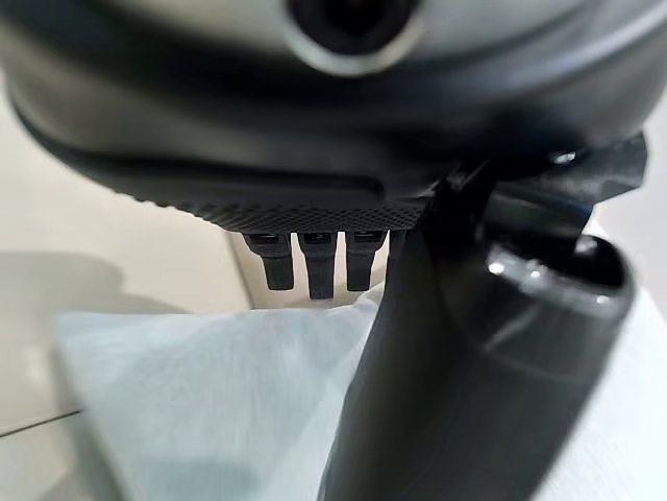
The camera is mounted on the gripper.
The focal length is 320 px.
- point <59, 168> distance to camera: 0.21 meters
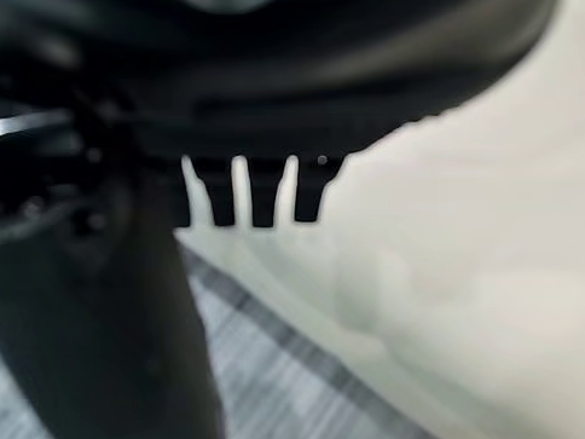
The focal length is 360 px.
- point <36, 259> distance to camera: 0.06 meters
